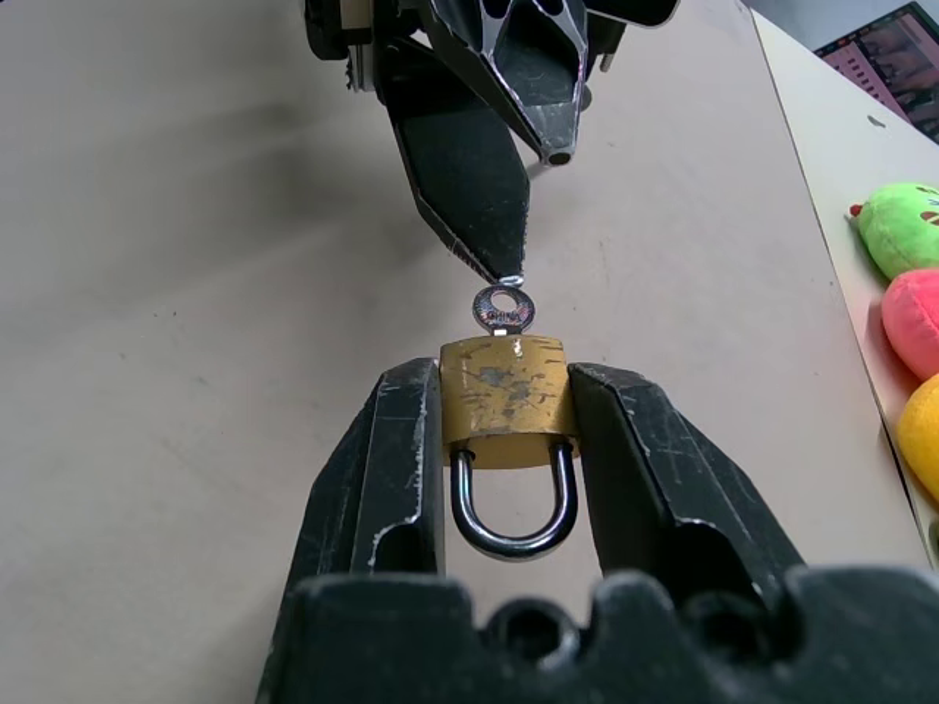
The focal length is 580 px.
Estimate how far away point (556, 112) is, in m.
0.127
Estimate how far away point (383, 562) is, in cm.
6.1
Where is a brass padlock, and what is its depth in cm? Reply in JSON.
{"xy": [503, 382], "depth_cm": 10.1}
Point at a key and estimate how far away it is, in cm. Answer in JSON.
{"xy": [503, 313], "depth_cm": 12.6}
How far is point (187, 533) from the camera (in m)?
0.135
